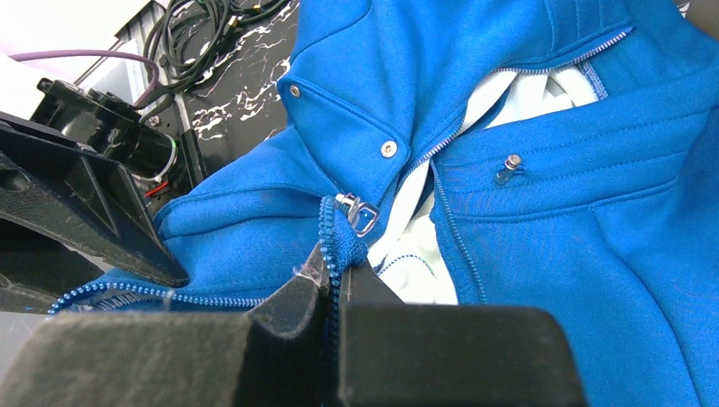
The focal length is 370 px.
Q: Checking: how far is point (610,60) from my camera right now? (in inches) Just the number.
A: 10.9
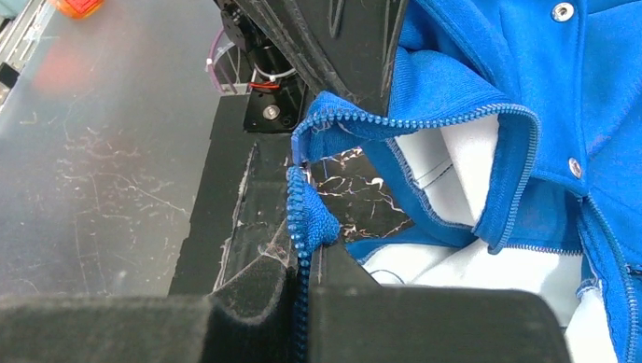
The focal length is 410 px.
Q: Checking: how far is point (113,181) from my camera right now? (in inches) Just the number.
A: 19.6
